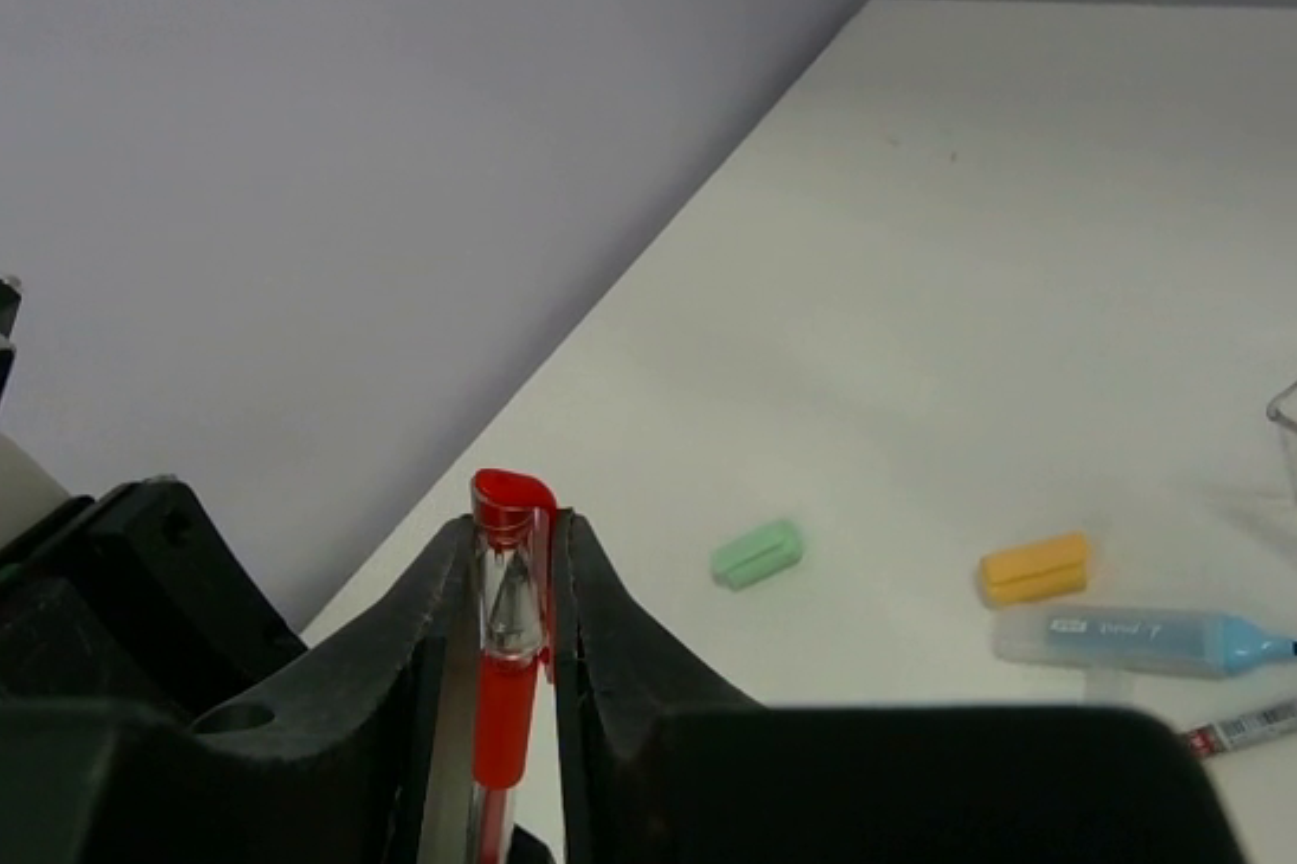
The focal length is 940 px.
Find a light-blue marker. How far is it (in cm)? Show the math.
Location: (1175, 642)
Opposite edges: (1146, 672), (1151, 610)
Span in pixels = √((1151 − 1146)² + (672 − 610)²) = 62 px
Physical span ≈ 2.4 cm
Depth = focal length × physical span ÷ span in pixels = 940 × 2.4 ÷ 62 = 36.4 cm
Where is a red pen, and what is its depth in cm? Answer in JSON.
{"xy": [512, 505], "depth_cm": 13.7}
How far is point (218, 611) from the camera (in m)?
0.200
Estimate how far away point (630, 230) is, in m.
0.729
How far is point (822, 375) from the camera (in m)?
0.537
